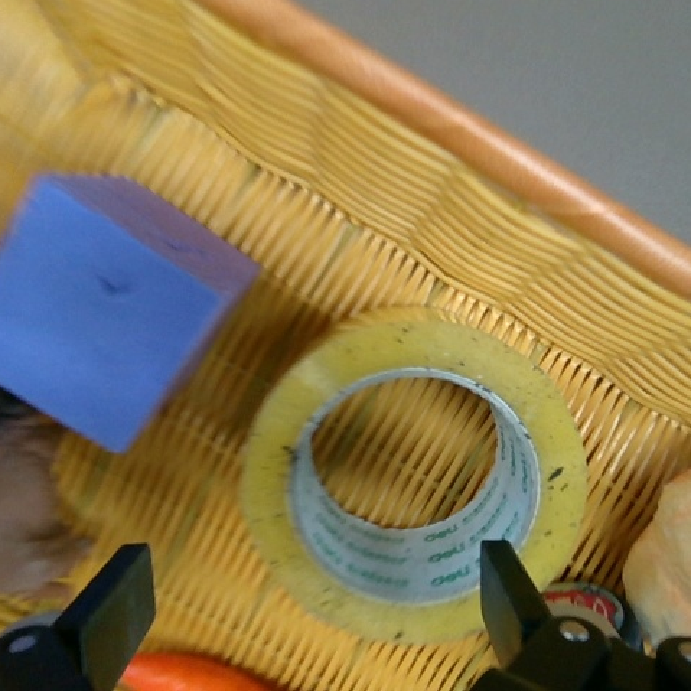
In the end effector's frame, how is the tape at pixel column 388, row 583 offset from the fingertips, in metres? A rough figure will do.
0.02 right, 0.03 down, 0.03 forward

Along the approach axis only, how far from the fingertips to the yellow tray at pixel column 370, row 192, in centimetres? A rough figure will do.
4

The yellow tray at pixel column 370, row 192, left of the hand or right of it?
right

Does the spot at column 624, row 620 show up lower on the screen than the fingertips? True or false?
True.

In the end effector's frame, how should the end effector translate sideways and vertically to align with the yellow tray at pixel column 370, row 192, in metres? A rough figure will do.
0.02 right, 0.11 up

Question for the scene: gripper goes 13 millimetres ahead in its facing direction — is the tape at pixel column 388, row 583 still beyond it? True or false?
True.

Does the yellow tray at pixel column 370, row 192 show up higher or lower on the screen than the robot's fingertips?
Higher.

